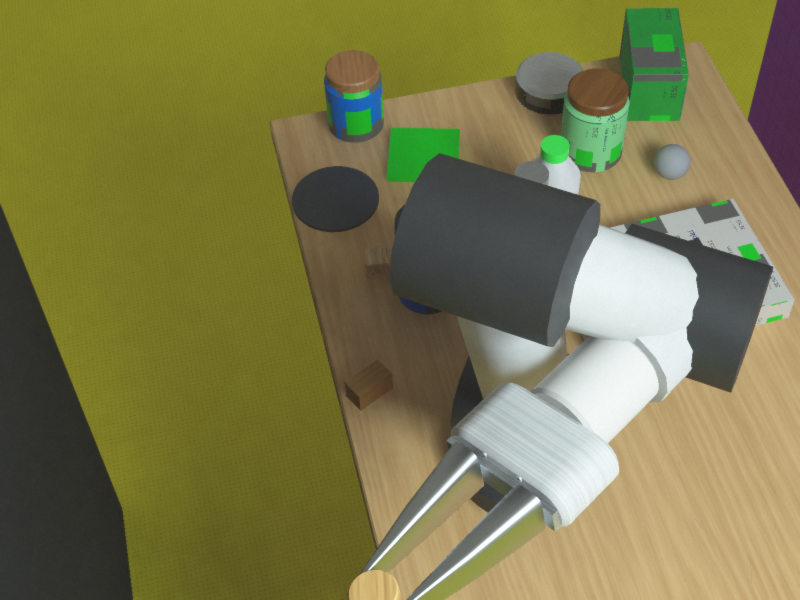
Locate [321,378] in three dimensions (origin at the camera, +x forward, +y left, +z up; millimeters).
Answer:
(2385, 145, -145)

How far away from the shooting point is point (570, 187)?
1.375 meters

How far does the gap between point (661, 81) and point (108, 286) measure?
1360 mm

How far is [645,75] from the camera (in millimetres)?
1525

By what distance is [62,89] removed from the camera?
2.899 meters

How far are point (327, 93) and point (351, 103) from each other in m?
0.034

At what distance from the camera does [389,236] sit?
147.8 centimetres

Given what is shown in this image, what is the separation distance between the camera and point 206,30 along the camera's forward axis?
301.2cm

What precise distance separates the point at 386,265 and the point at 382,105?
0.239 metres

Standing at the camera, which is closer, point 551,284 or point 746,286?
point 551,284

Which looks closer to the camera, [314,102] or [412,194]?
[412,194]

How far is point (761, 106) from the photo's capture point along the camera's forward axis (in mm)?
1776

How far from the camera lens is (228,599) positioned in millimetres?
2115

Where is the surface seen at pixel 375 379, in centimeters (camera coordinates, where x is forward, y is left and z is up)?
(132.3, 2.5, -8.2)

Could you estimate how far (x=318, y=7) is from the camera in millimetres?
3052

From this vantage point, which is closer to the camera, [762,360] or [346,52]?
[762,360]
